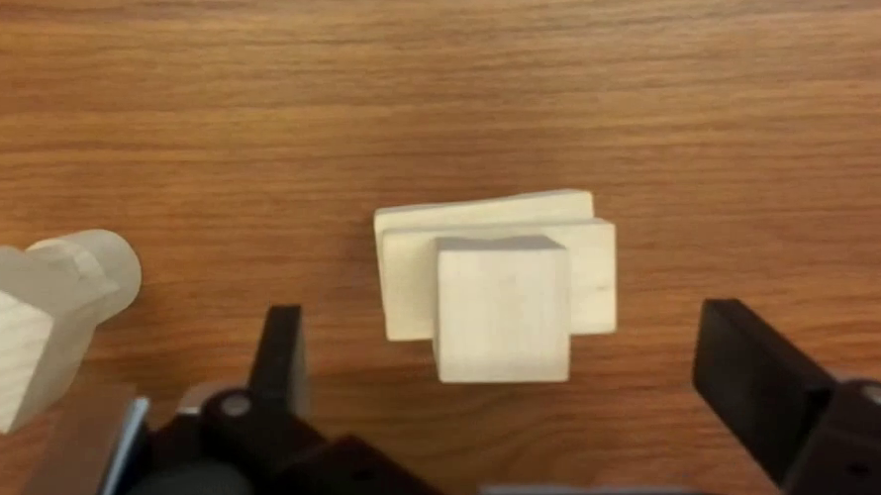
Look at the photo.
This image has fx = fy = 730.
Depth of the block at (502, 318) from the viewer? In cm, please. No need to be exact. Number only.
19
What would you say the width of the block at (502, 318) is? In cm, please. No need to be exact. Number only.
3
